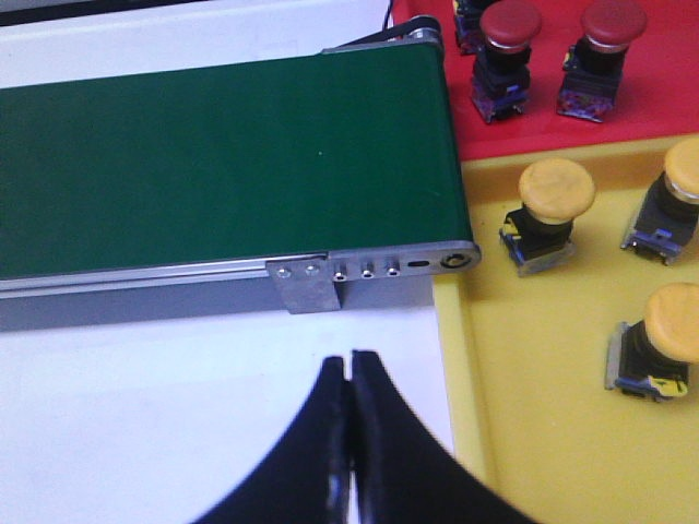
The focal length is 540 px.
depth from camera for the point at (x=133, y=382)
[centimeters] 33.4 centimeters
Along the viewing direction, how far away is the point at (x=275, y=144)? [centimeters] 32.3 centimeters
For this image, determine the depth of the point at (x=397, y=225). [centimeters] 28.7 centimeters
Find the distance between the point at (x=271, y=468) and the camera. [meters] 0.073 meters
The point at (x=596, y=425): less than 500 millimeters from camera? Yep
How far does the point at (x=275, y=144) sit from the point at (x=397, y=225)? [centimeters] 9.3 centimeters
